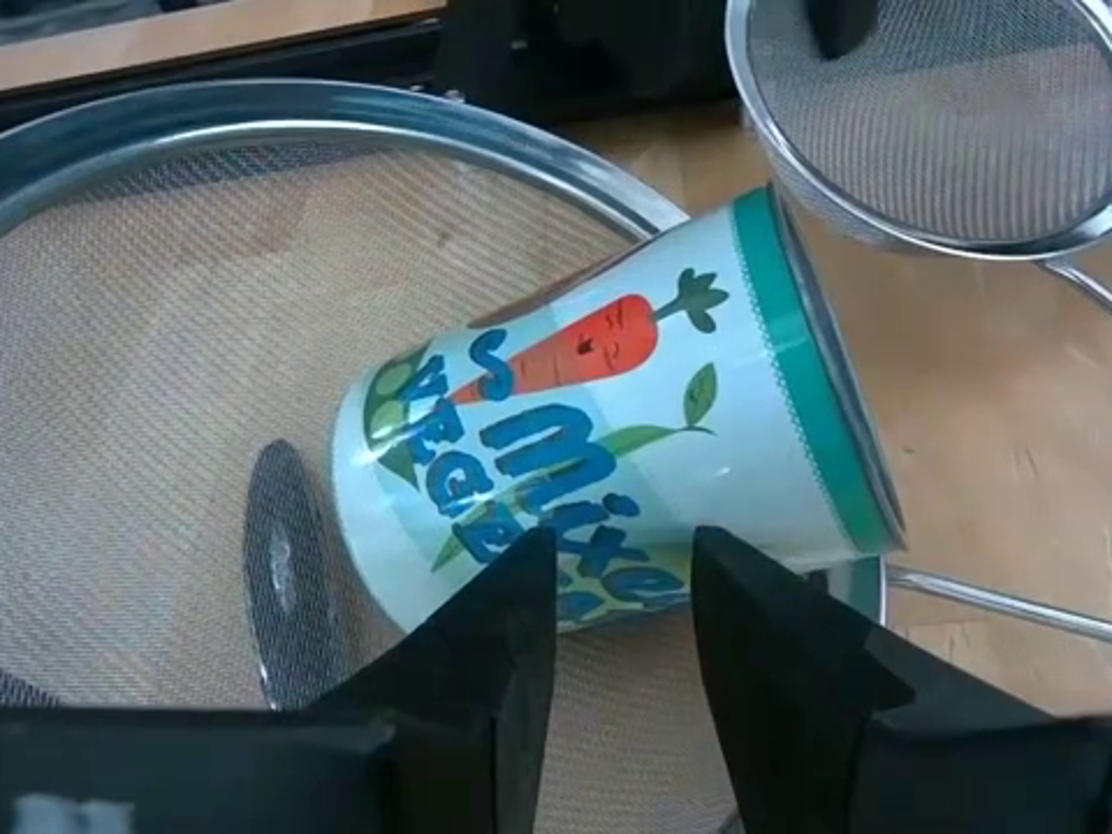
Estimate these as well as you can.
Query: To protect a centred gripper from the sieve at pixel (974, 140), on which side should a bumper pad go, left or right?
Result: right
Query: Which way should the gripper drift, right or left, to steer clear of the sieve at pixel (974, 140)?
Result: left
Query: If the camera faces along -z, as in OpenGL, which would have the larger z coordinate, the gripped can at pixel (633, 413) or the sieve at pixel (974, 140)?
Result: the gripped can
